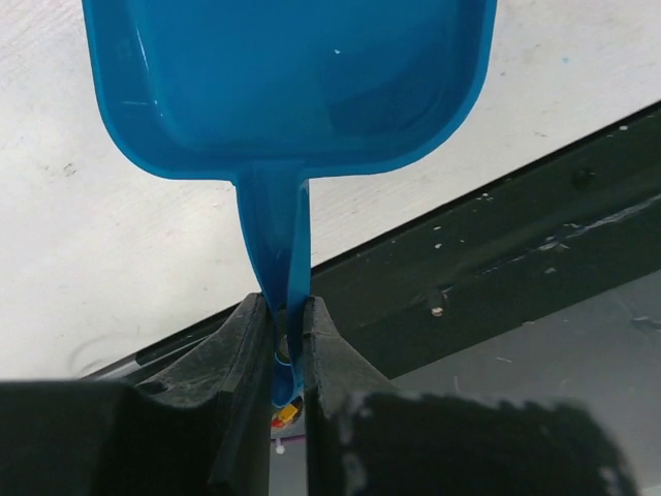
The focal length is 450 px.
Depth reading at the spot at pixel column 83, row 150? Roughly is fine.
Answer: 25 centimeters.
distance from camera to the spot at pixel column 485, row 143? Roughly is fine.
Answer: 28 centimeters.
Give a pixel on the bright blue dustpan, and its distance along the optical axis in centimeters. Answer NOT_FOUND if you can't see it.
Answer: column 291, row 72, 14 centimeters
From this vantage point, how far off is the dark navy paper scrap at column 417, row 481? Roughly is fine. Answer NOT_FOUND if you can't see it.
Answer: NOT_FOUND
